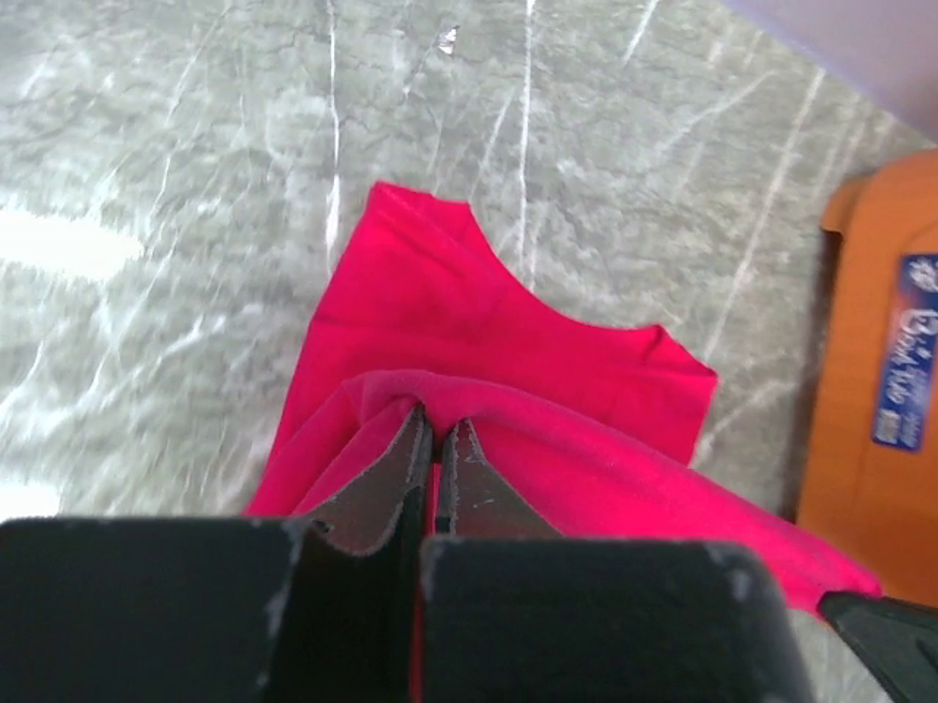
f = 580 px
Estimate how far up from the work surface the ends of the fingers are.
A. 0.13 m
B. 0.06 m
A

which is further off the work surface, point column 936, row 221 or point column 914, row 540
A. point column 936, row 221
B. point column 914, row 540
B

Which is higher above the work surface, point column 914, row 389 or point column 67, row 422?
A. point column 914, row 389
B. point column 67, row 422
A

